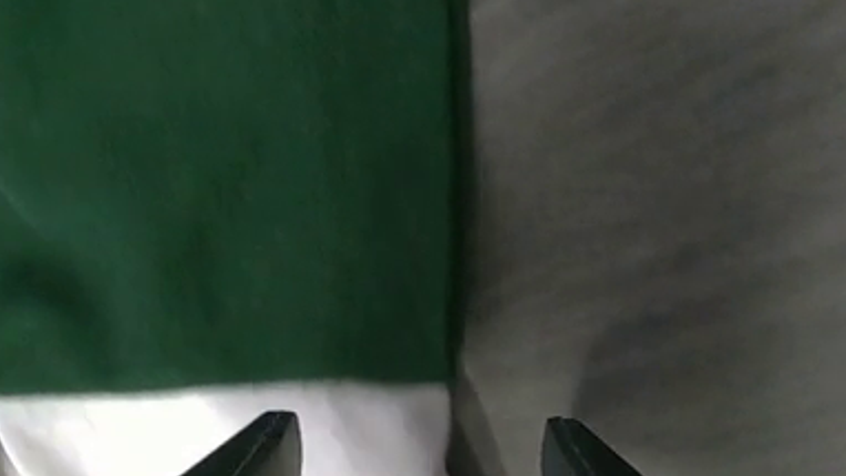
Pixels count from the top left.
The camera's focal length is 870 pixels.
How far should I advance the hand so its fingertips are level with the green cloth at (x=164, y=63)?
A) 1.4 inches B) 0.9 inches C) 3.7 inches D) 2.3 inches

D) 2.3 inches

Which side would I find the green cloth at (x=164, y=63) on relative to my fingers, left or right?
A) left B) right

A) left

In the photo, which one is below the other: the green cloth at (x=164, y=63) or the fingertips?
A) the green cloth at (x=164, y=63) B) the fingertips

B) the fingertips

